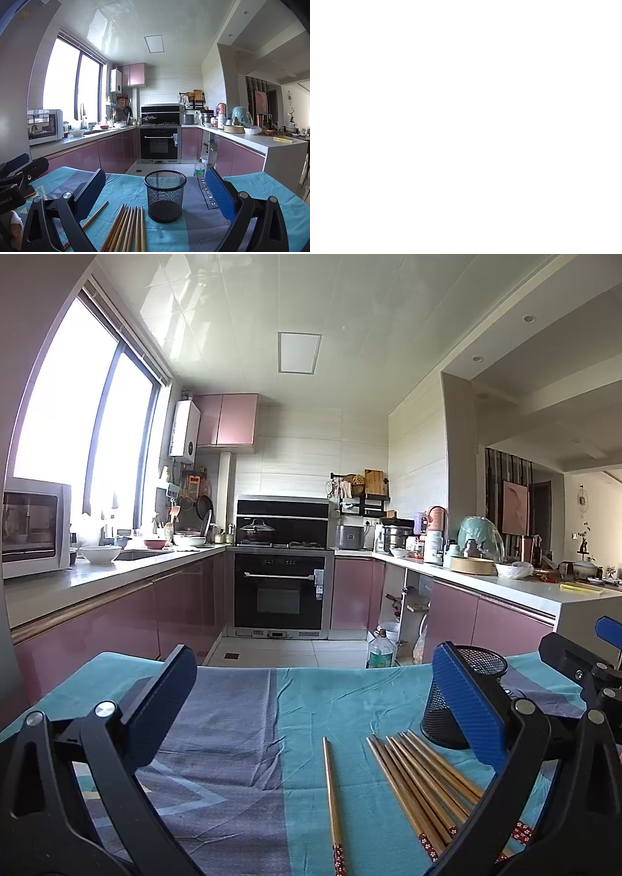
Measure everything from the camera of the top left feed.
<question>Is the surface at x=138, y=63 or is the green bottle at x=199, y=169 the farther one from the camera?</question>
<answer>The surface at x=138, y=63</answer>
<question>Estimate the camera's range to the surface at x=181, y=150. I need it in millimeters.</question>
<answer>2367 millimeters</answer>
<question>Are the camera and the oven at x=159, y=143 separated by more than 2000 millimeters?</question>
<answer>Yes</answer>
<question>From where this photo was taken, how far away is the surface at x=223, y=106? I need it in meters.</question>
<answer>1.576 meters</answer>
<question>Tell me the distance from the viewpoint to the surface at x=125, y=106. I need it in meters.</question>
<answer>2.859 meters</answer>
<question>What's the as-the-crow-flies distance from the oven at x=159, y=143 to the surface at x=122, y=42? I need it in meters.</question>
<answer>2.025 meters</answer>
